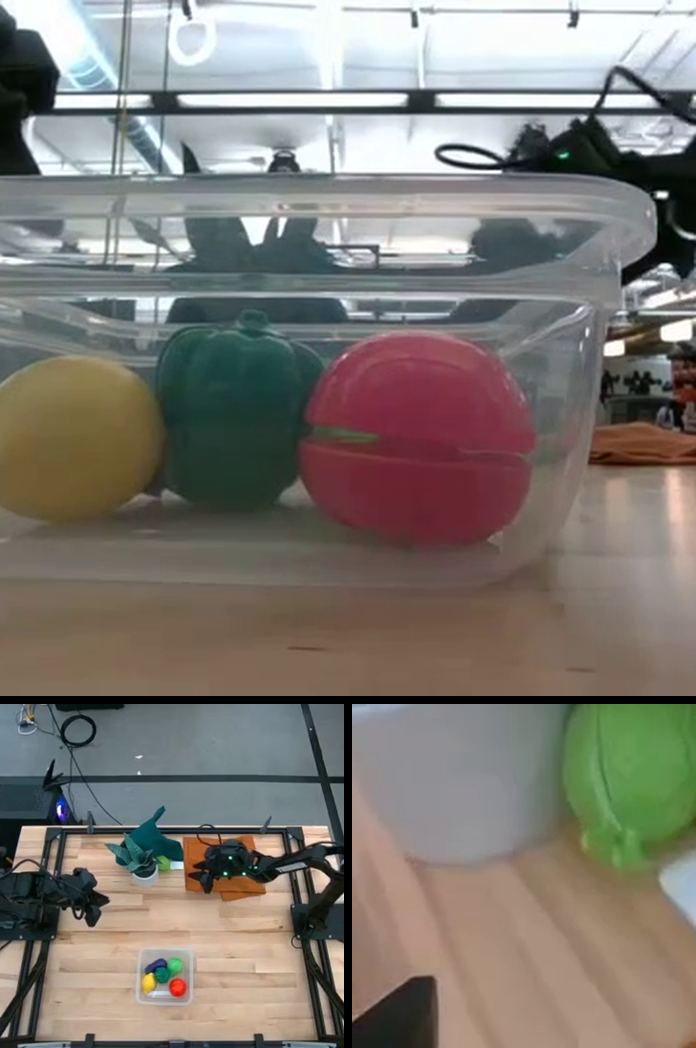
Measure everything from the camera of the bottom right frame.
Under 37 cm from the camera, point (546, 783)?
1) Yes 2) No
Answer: 1) Yes
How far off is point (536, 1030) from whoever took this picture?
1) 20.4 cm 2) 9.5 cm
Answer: 1) 20.4 cm
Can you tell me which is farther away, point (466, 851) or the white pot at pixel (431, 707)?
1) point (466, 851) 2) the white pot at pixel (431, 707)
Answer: 1) point (466, 851)
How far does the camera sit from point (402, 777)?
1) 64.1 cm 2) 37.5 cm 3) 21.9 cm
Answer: 3) 21.9 cm
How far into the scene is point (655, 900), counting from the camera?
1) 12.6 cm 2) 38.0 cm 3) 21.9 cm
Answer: 3) 21.9 cm
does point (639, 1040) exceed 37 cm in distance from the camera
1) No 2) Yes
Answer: 1) No
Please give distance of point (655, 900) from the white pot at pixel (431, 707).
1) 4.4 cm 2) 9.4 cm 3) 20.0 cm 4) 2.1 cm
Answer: 2) 9.4 cm
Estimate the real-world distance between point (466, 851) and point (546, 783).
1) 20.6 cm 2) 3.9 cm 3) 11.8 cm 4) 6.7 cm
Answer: 2) 3.9 cm
